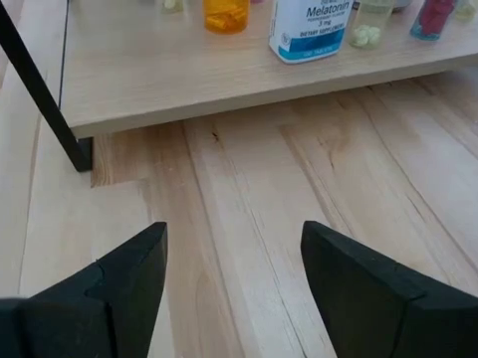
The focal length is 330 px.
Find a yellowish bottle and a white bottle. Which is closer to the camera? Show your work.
Yellowish bottle: at (220, 25), depth ~ 27.6 cm
White bottle: at (309, 21), depth ~ 21.7 cm
Compare the depths: 21.7 < 27.6
Closer to the camera: white bottle
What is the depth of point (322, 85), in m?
0.239
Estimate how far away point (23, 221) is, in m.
0.225
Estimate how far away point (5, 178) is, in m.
0.249
